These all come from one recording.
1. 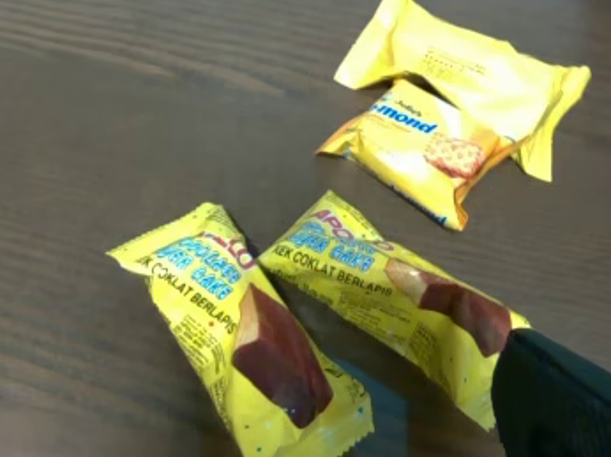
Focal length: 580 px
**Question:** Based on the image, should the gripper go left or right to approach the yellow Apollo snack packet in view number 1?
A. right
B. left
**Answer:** A

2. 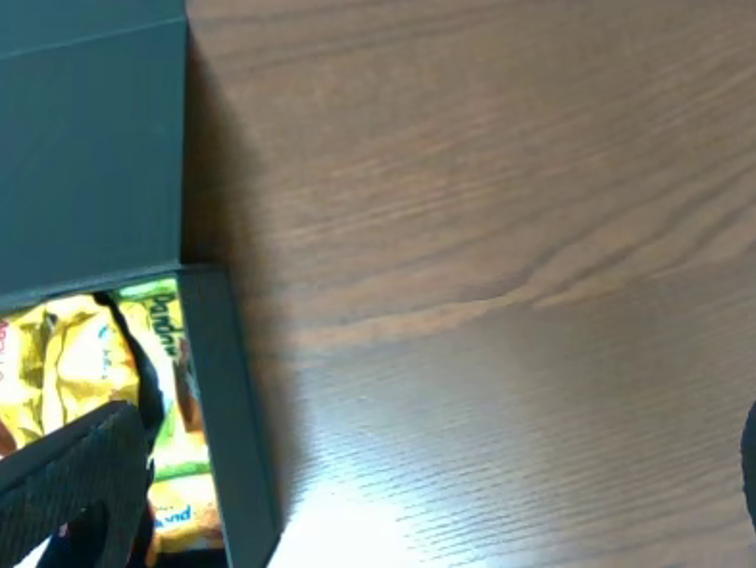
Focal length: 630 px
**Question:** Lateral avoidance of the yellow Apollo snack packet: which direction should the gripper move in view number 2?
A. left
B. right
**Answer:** B

